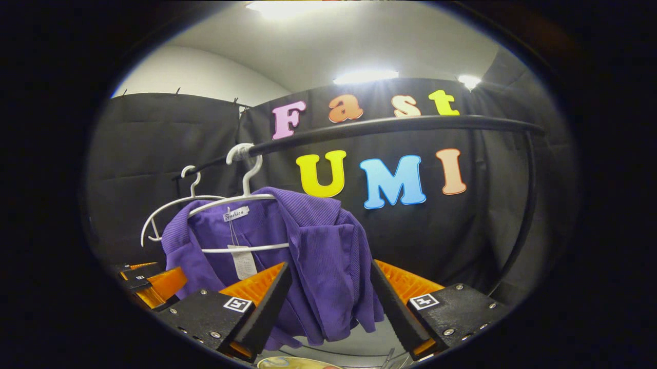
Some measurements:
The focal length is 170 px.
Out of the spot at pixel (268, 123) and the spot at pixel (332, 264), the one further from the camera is the spot at pixel (268, 123).
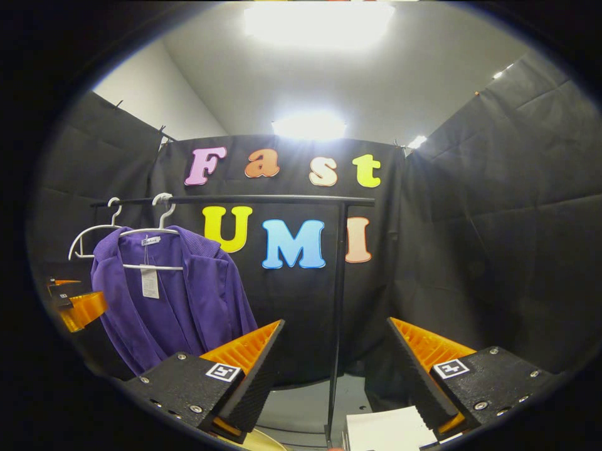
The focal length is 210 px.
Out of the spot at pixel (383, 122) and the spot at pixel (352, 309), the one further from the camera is the spot at pixel (383, 122).
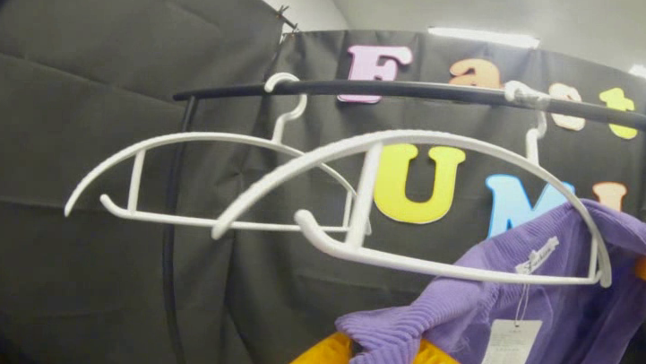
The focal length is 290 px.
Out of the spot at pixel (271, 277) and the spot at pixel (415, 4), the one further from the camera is the spot at pixel (415, 4).
